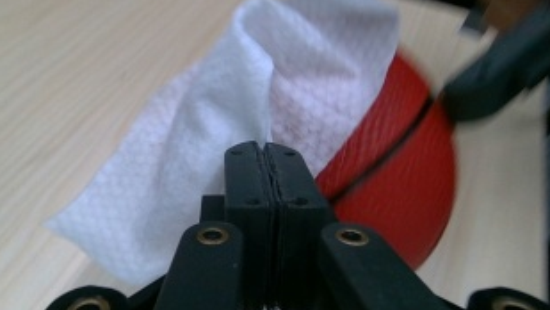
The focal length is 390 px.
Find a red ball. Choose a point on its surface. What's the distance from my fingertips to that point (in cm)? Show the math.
Where the fingertips would meet: at (260, 182), depth ≈ 11.4 cm
Red ball: at (387, 180), depth ≈ 11.6 cm
Forward = object depth − fingertip depth = 11.6 − 11.4 = 0.2 cm
Right of the fingertips ≈ 3.8 cm
Down from the fingertips ≈ 0.0 cm
Straight-line distance = √(forward² + right² + down²) = √(0.2² + 3.8² + 0.0²) = 3.8 cm
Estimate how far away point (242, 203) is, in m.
0.08
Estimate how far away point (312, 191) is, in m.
0.08
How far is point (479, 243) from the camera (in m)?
0.22
